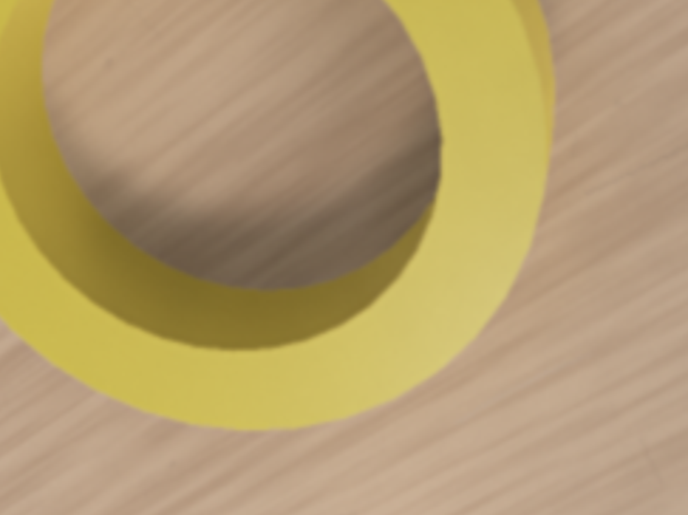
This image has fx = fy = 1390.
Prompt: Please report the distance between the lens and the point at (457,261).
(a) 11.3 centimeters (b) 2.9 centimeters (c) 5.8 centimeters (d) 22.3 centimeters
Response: (d) 22.3 centimeters

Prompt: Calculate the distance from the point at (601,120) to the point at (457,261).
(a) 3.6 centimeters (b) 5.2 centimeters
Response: (a) 3.6 centimeters

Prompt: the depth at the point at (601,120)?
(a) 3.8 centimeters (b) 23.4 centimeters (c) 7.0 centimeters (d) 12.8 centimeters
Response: (b) 23.4 centimeters

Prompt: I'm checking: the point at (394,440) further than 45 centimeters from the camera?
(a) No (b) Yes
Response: (a) No

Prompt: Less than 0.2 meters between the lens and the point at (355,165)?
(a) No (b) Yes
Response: (a) No

